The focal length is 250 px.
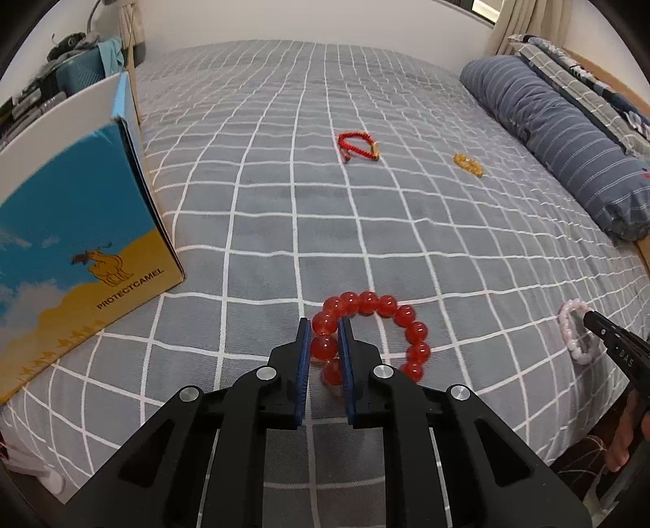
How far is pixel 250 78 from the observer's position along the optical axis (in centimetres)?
48.5

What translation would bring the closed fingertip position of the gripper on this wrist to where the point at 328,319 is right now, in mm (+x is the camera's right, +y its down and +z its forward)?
(3, -5, 7)

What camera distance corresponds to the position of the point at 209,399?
0.065 m

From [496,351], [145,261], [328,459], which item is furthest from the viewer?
[496,351]

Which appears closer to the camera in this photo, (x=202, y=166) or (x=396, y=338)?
(x=396, y=338)

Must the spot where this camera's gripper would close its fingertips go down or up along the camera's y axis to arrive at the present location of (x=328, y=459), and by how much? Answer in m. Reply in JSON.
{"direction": "down", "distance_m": 0.062}

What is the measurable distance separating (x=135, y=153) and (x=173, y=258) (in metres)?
0.071

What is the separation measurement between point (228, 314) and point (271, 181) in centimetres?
12.6

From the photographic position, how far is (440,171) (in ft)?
0.872

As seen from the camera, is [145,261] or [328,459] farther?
[145,261]

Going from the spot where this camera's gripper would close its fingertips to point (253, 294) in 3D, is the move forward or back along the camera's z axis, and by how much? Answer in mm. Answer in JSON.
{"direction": "forward", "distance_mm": 22}

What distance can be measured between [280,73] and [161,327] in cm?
69.0

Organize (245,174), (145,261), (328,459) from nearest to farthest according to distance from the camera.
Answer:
1. (328,459)
2. (145,261)
3. (245,174)

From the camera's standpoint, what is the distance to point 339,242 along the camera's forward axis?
183 millimetres

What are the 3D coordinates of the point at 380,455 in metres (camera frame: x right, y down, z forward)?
(0.030, 0.098, 0.100)

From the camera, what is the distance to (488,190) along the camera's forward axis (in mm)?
268

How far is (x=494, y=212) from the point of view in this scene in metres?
0.238

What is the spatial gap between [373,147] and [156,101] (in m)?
0.529

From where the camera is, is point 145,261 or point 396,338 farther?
point 396,338

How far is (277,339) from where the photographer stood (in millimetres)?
137

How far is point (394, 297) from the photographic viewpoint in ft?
0.511

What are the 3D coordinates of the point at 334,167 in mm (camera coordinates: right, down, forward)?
(12, -99, 233)

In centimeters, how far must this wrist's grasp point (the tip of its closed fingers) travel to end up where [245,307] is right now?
5.1

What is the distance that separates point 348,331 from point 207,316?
88 mm

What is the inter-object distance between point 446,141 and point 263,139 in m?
0.302

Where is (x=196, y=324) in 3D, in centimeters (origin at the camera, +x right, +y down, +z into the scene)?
(-7.6, 3.5, 13.5)

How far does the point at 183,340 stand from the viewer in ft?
0.418
